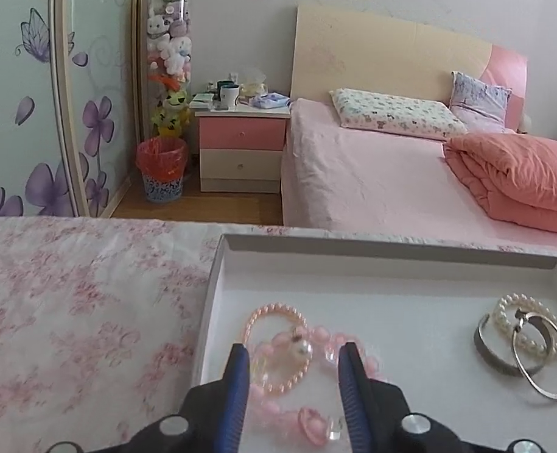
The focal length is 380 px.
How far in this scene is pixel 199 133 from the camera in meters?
1.820

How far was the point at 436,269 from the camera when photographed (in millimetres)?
292

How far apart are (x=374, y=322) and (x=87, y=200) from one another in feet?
5.062

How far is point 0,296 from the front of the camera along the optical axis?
0.245 m

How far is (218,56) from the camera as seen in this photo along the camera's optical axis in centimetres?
193.6

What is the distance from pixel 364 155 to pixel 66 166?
117.0 cm

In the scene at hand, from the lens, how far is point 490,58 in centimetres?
185.5

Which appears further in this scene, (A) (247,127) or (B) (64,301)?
(A) (247,127)

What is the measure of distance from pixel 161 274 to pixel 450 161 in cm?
140.9

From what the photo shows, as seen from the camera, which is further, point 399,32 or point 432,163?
point 399,32

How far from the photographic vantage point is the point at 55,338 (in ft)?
0.717

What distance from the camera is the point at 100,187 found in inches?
63.81

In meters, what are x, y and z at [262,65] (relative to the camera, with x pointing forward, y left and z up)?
(1.973, 0.095, 0.907)

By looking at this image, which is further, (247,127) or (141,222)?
(247,127)

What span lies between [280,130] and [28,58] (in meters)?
1.209

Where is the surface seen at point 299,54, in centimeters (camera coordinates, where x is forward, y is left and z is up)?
(187.8, -10.3, 93.3)

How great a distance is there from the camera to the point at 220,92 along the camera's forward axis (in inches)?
72.57
